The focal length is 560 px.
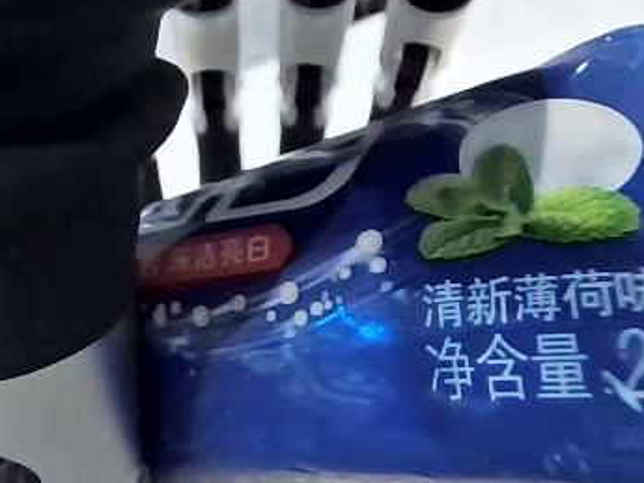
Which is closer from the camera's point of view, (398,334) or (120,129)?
(120,129)

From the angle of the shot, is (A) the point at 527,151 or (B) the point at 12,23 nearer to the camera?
(B) the point at 12,23

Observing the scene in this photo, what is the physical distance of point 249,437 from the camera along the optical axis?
82 millimetres

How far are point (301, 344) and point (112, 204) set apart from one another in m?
0.034

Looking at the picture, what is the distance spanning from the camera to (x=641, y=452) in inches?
2.79

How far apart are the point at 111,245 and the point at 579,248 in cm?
6.0

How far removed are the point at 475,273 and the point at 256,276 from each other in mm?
33

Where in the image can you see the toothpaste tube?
(501, 370)

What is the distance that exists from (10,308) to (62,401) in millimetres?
16

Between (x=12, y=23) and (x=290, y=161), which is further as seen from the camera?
(x=290, y=161)

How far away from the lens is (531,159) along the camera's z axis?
8.5cm

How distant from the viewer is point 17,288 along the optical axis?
0.059 metres

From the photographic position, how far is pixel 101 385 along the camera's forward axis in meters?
0.072

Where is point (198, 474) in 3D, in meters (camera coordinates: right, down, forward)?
(-0.020, 0.038, 0.093)

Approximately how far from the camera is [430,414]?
0.250 feet

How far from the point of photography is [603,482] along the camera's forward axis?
72 mm

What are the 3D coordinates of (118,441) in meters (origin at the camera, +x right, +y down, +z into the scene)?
(-0.028, 0.027, 0.077)

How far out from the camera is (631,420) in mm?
72
